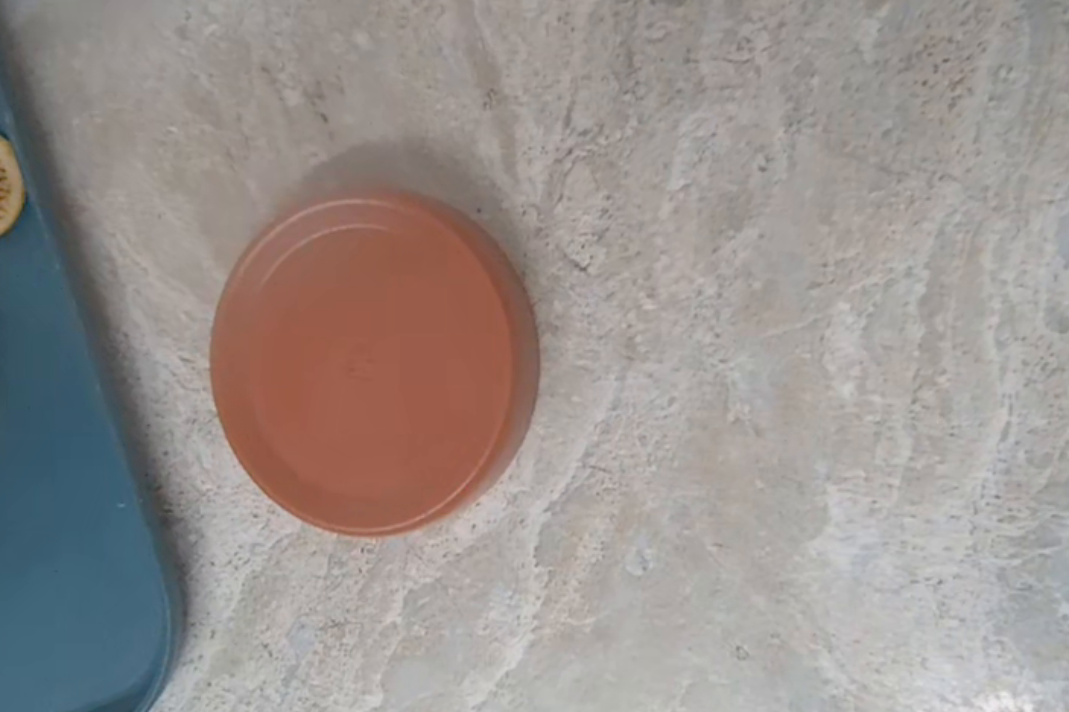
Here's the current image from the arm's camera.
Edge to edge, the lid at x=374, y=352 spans 8 centimetres.
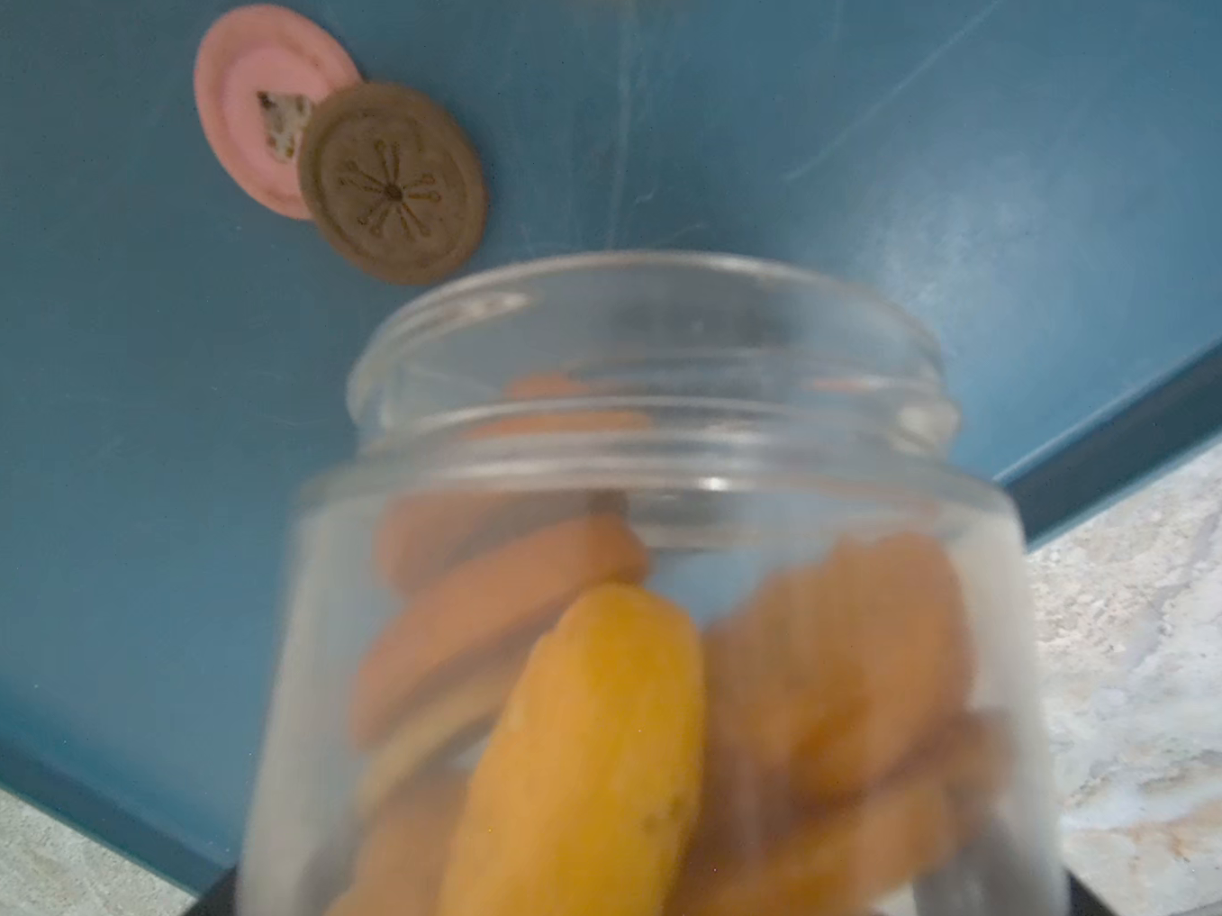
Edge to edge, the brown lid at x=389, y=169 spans 3 centimetres.
